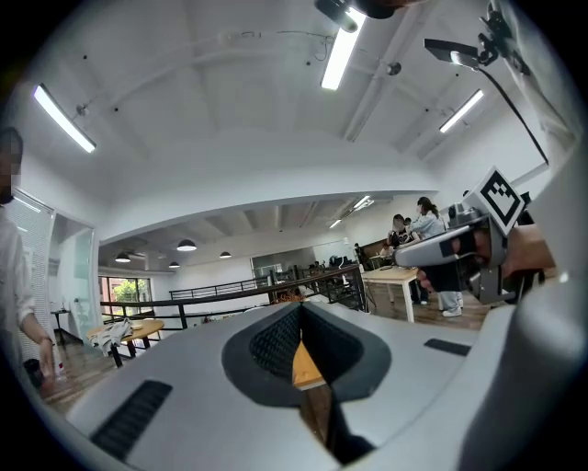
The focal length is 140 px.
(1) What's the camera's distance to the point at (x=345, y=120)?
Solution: 2.26 metres
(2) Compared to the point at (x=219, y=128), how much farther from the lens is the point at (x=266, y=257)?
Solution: 5.43 metres
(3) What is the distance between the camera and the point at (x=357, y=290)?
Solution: 1.95 metres
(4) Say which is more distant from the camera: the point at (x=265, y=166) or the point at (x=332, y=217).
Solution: The point at (x=332, y=217)
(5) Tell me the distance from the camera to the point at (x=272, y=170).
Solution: 2.09 metres
